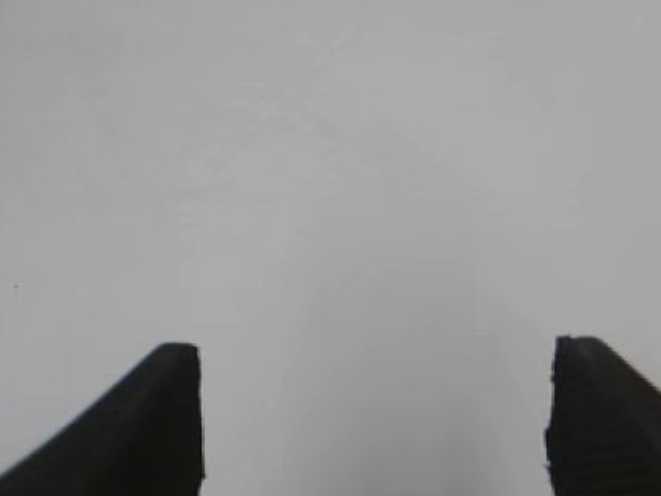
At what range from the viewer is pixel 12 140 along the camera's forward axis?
1.500 ft

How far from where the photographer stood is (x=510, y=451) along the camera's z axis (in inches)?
14.20

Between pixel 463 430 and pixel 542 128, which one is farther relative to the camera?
pixel 542 128

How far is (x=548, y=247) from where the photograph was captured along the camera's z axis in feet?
1.42

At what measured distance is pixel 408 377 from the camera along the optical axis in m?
0.38

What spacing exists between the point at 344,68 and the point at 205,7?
0.350ft

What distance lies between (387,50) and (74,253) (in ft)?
0.79

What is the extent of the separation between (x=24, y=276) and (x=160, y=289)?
0.07 m

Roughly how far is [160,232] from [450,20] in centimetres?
26.1

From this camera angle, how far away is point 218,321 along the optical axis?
1.294 ft

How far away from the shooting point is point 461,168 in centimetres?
46.3

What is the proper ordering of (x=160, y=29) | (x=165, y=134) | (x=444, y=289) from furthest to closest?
(x=160, y=29) → (x=165, y=134) → (x=444, y=289)

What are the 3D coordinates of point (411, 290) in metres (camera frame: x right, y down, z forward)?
(0.042, 0.022, 0.410)

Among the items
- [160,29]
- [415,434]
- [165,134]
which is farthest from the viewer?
[160,29]

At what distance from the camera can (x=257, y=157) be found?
0.46 meters

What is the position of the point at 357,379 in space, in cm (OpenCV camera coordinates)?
(1.3, 6.3, 37.9)

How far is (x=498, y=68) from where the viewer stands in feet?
1.70

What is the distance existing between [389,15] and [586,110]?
0.15 metres

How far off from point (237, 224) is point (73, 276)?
0.09 metres

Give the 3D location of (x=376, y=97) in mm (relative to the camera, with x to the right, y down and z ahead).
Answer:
(29, -95, 496)

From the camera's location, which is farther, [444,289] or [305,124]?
[305,124]

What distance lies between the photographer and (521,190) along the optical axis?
456mm

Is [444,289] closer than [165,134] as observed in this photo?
Yes
